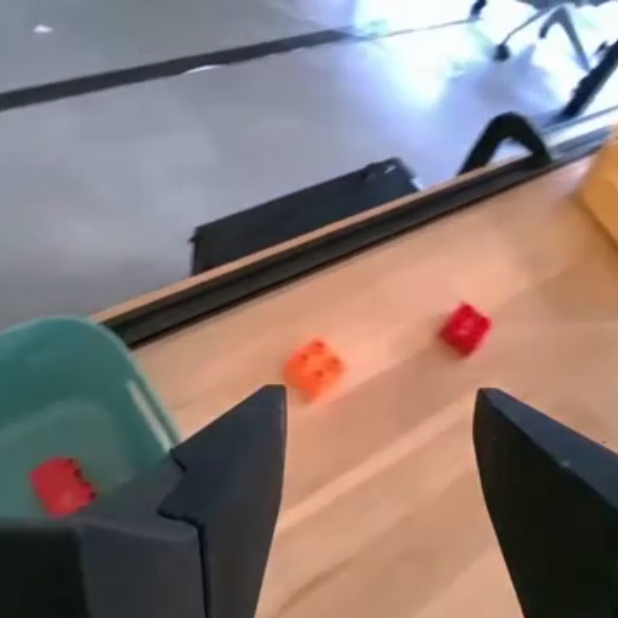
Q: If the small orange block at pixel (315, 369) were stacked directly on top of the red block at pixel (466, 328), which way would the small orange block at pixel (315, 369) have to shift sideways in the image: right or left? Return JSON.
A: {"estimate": "right"}
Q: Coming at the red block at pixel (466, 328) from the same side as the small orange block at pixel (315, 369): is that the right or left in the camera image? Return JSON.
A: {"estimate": "left"}
